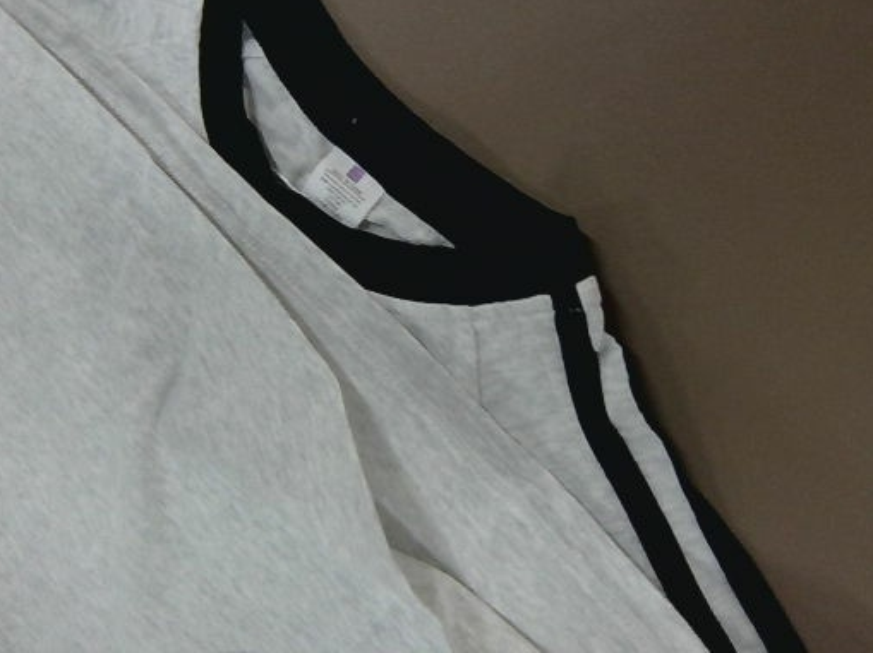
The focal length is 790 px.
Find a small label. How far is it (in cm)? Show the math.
Location: (347, 180)
Opposite edges: (313, 166), (372, 211)
Size in the image = √((372 − 313)² + (211 − 166)²) = 74 px
True size ≈ 2.8 cm
Distance = focal length × true size ÷ size in the image = 790 × 2.8 ÷ 74 = 29.9 cm
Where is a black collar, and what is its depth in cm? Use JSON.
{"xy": [393, 242], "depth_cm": 28.9}
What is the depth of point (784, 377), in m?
0.252
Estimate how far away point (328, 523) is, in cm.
30.6
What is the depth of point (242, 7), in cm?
29.6
